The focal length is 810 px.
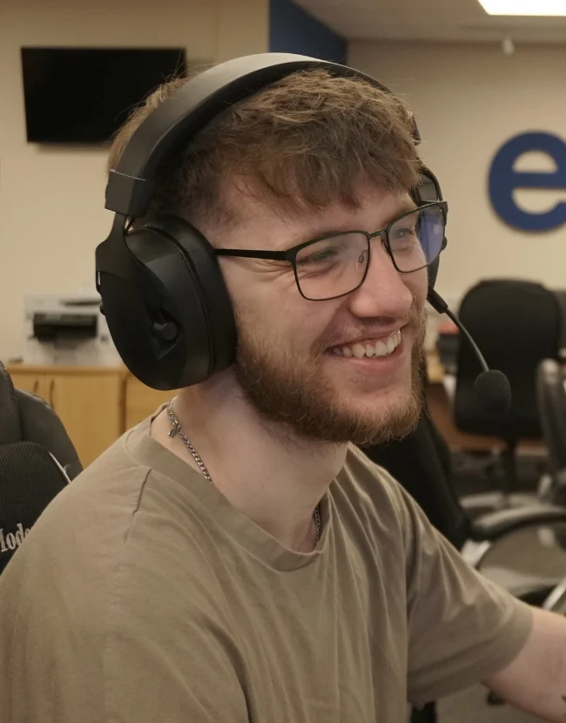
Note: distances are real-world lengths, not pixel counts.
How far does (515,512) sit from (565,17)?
12.5ft

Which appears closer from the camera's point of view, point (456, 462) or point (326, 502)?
point (326, 502)

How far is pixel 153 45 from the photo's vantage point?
4176 millimetres

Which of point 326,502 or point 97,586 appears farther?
point 326,502

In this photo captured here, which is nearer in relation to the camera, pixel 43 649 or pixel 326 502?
pixel 43 649

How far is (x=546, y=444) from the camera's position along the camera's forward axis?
7.54 ft

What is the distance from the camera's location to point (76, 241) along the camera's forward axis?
4367 millimetres

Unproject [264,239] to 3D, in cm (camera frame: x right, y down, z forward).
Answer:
(-2, -12, 78)

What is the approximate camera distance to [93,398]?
12.3 feet

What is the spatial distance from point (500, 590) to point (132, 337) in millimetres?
610

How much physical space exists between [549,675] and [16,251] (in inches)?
156

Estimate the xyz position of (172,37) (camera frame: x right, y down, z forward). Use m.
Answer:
(-0.57, -1.68, 4.17)

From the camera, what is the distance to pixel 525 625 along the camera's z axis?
40.9 inches

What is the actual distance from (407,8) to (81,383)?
9.21ft

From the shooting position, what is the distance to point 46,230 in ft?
14.4

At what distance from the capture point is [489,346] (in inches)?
150

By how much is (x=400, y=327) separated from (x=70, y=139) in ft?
12.4

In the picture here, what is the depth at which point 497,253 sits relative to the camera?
543 centimetres

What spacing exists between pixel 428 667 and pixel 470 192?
15.5 ft

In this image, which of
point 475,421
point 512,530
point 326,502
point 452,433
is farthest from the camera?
point 452,433

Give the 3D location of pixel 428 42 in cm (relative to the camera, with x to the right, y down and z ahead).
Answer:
(96, -209, 528)

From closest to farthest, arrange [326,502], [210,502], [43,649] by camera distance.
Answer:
[43,649]
[210,502]
[326,502]

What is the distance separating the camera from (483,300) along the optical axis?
386 centimetres
